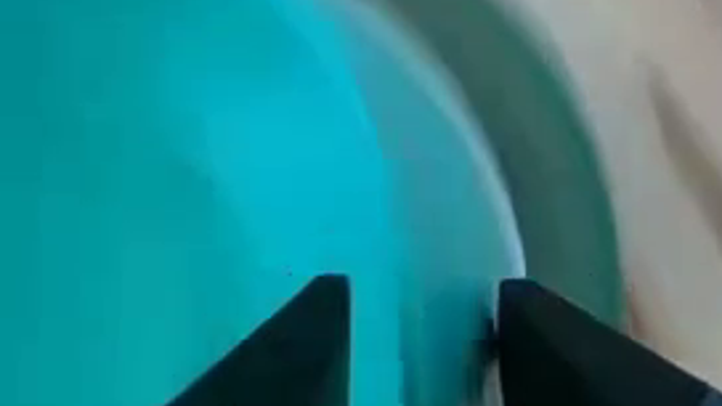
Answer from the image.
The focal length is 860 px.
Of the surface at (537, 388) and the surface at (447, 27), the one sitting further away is the surface at (447, 27).
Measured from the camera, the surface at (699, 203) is 22.3 cm away.
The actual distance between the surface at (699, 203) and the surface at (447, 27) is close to 8.1 cm.
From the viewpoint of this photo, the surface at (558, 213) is 22.8 cm away.
